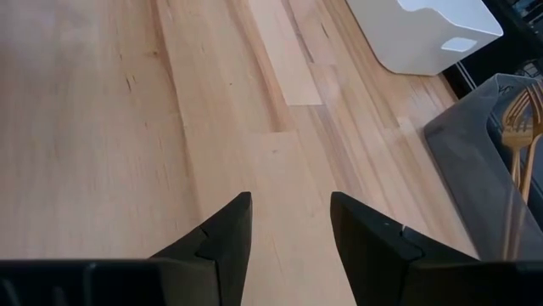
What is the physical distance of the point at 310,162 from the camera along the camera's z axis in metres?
0.228

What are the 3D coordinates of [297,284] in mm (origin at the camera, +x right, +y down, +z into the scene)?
(17, 84, 179)

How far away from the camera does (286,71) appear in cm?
26.5

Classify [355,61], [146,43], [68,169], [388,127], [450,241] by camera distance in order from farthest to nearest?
[355,61] > [388,127] > [450,241] > [146,43] > [68,169]

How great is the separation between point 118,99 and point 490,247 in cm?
33.7

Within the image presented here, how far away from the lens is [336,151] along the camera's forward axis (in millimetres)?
246

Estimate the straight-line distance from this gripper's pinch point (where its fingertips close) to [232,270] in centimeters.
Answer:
4.5

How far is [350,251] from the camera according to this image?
0.089 metres

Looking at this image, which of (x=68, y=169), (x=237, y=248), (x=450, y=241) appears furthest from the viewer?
(x=450, y=241)

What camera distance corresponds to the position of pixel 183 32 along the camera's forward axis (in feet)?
0.765

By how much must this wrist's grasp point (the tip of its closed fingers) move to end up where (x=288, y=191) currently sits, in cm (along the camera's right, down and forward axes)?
(0.2, 0.9, 9.8)

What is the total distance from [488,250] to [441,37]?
0.217m

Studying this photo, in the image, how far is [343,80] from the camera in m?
0.296

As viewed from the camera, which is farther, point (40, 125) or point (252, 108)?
point (252, 108)

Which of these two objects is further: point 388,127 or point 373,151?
point 388,127

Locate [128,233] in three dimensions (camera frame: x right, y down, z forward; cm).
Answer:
(-7.9, 4.4, 15.2)

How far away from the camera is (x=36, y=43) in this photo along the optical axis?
0.582 feet

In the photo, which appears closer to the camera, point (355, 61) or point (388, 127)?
point (388, 127)

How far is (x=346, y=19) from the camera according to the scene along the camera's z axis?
356 mm

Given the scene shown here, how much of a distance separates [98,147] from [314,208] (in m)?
0.151

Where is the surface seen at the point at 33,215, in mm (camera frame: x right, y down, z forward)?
(-120, 31, 139)

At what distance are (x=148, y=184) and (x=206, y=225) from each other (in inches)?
4.33

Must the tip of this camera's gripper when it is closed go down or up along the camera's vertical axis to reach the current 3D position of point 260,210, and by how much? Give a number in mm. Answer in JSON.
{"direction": "down", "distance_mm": 20}

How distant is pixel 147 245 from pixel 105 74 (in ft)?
0.390

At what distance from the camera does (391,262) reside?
0.218 feet

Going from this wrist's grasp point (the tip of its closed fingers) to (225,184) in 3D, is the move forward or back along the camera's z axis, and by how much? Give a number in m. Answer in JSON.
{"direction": "forward", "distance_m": 0.080}

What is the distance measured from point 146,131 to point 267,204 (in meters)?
0.096
